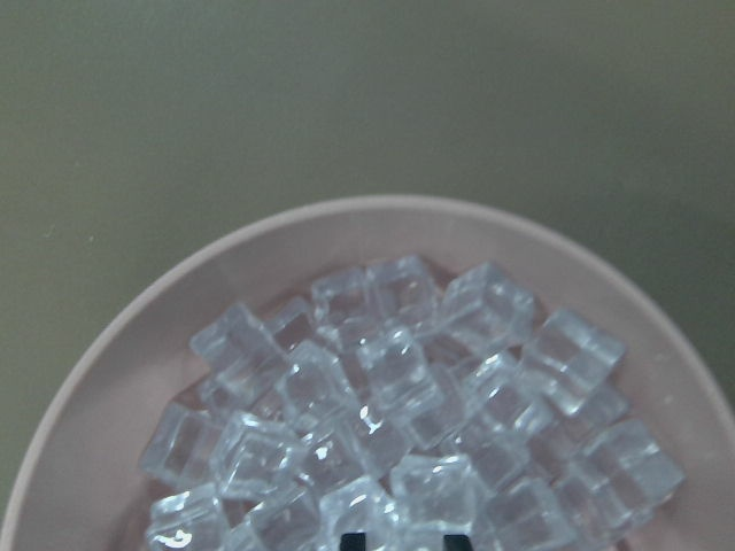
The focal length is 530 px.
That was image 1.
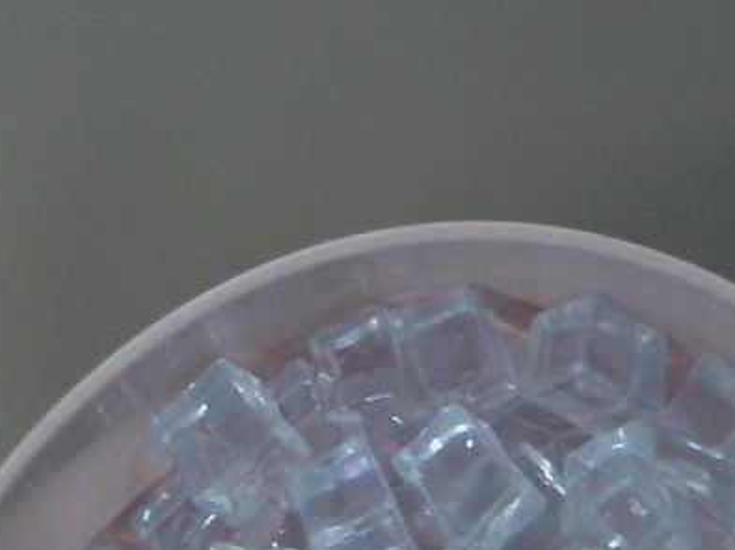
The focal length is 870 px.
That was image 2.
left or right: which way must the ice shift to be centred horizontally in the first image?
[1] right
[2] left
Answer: 2
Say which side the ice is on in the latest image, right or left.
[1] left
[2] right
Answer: 1
